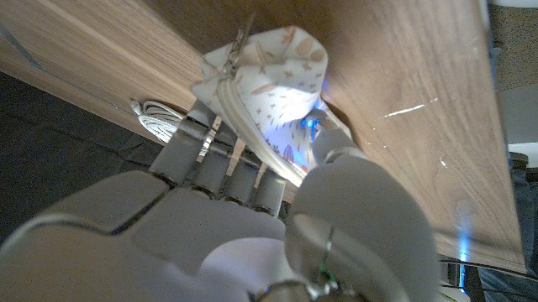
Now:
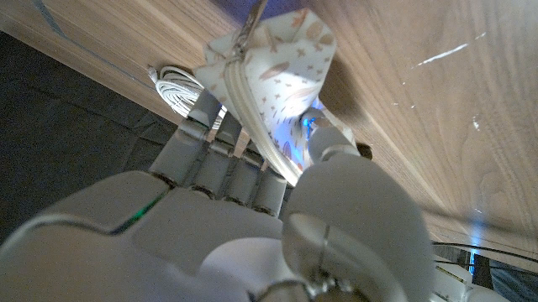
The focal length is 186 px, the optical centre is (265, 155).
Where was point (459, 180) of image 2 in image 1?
[437, 203]
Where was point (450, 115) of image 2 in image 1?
[419, 154]
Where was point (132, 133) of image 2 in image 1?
[118, 156]
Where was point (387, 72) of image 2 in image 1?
[357, 120]
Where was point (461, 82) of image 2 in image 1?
[424, 132]
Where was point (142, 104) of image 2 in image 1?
[127, 127]
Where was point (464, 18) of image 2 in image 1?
[417, 86]
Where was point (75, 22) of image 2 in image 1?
[53, 59]
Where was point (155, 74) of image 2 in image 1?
[138, 106]
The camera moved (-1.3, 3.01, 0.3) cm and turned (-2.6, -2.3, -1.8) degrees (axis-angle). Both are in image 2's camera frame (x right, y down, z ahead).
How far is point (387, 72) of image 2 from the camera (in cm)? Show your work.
In image 1: (357, 120)
Lens distortion: small, but non-square pixels can throw off triangulation
Depth ≈ 15.3 cm
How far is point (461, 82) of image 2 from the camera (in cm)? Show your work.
In image 1: (424, 132)
Lens distortion: small, but non-square pixels can throw off triangulation
Depth ≈ 13.8 cm
